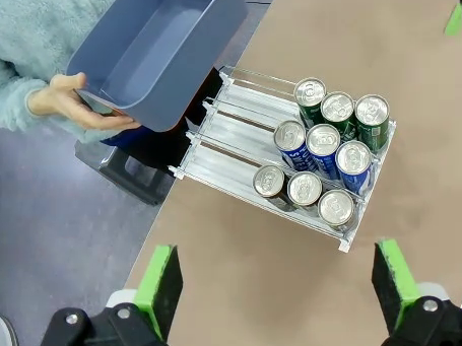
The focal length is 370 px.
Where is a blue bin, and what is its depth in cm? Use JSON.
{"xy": [152, 49], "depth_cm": 60.2}
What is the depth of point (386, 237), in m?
0.588
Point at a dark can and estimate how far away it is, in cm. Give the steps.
Pixel: (290, 132)
Opposite edges: (280, 151), (305, 144)
Size in pixels = √((305 - 280)² + (151 - 144)²) = 26 px
Physical size ≈ 3.8 cm
Depth = focal length × physical size / size in pixels = 370 × 3.8 / 26 = 54.1 cm
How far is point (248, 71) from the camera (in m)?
0.793
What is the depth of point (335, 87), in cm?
72.2
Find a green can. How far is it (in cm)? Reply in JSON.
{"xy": [372, 108], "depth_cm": 53.4}
